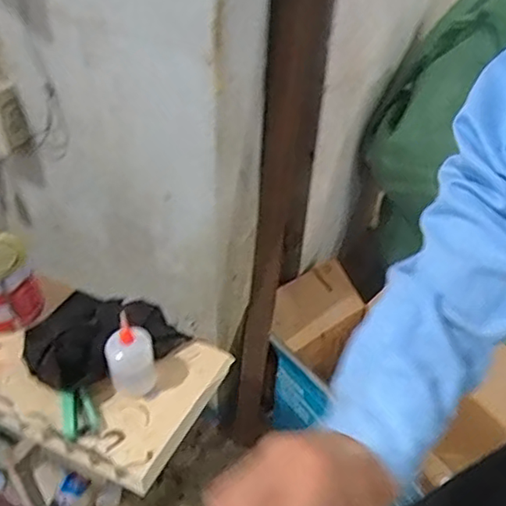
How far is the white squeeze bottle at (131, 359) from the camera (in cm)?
76.6
